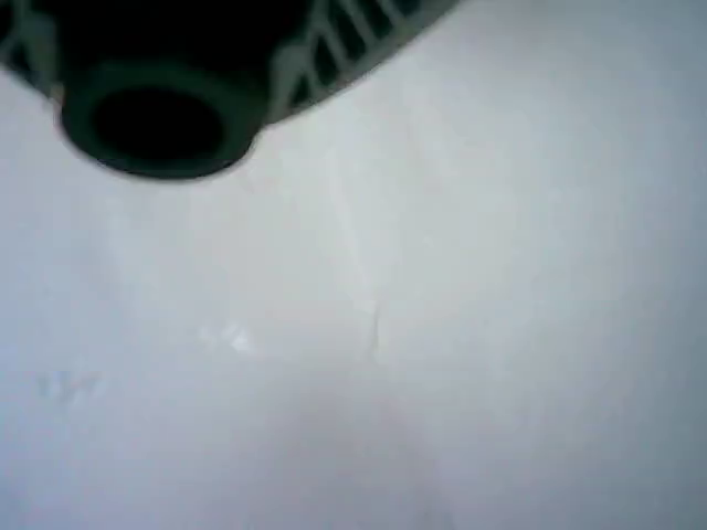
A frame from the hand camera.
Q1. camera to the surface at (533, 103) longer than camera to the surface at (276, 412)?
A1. No.

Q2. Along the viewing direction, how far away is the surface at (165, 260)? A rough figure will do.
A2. Close to 22 centimeters.

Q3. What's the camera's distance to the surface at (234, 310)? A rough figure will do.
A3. About 23 centimeters from the camera.

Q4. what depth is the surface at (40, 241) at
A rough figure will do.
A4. Estimated at 22 centimeters.

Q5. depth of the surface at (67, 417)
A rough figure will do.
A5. Close to 24 centimeters.

